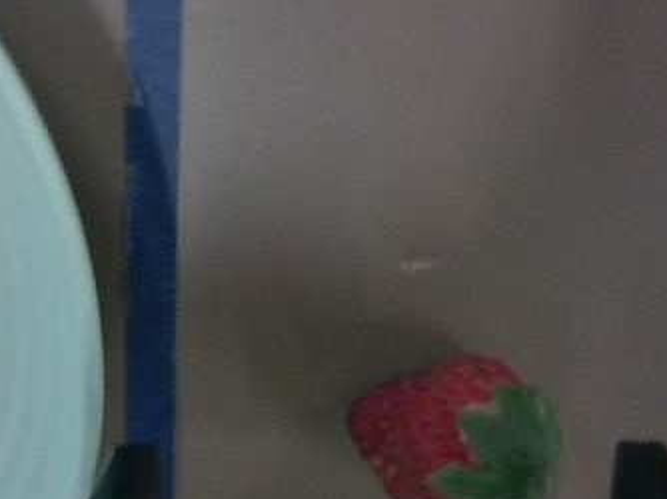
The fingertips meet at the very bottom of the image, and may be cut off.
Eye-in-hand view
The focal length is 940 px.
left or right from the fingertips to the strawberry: right
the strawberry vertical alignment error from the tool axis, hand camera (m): up by 0.010
